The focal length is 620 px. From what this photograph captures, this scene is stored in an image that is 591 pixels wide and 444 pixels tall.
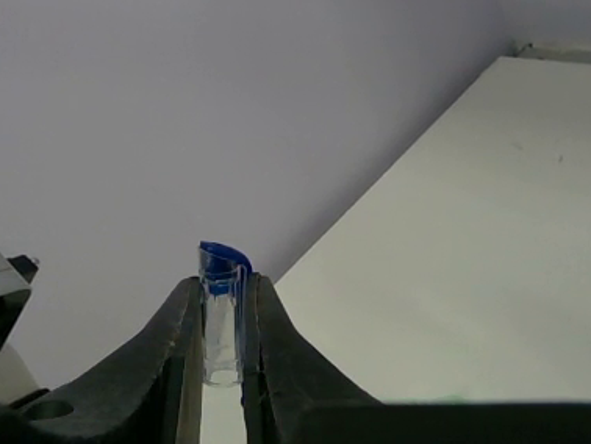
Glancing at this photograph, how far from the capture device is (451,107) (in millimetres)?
760

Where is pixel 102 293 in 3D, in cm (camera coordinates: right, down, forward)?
(-19.8, 7.3, 61.9)

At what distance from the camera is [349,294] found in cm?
62.4

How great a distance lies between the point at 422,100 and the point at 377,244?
0.703 ft

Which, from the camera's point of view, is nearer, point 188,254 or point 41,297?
point 41,297

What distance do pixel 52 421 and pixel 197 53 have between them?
1.864 ft

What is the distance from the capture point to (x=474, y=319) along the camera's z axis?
1.734 ft

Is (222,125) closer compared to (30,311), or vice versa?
(30,311)

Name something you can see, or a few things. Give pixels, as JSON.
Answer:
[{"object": "clear pen cap", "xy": [221, 311]}]

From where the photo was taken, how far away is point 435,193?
2.183ft

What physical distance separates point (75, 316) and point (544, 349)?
1.411 ft

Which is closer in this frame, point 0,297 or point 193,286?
point 193,286

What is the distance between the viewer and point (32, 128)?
0.538 meters

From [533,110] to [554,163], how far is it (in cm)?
9.5

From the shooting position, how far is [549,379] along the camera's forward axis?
0.461 m

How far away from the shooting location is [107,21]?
54.5 centimetres

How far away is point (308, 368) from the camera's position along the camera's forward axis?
91mm

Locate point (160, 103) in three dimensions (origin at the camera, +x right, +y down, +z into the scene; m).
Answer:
(-0.132, -0.115, 0.594)
